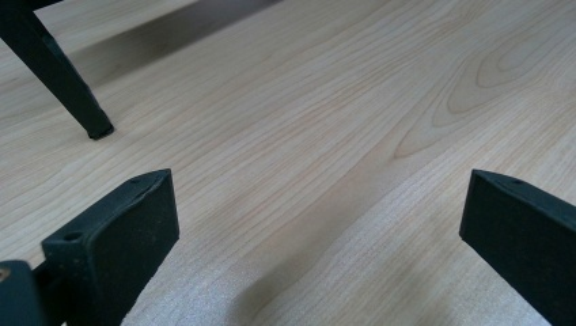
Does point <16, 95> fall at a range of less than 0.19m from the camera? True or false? false
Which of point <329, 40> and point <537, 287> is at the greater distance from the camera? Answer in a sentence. I think point <329, 40>.
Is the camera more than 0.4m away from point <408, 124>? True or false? false
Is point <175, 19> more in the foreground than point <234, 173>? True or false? false
